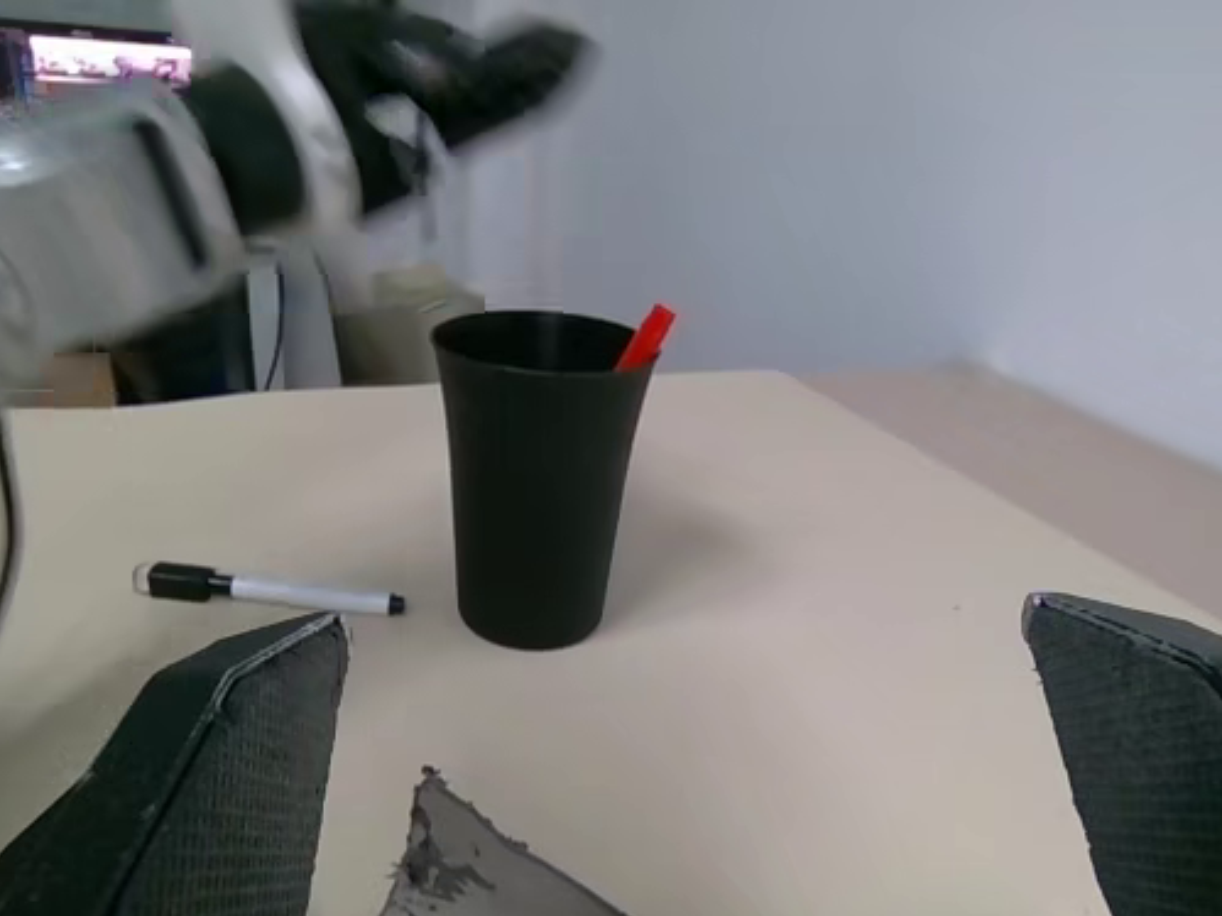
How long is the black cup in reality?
approx. 13.1 cm
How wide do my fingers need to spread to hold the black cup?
approx. 6.5 cm
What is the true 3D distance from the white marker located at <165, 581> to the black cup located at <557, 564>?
approx. 15.7 cm
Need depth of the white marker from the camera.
approx. 38.1 cm
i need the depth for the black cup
approx. 36.1 cm
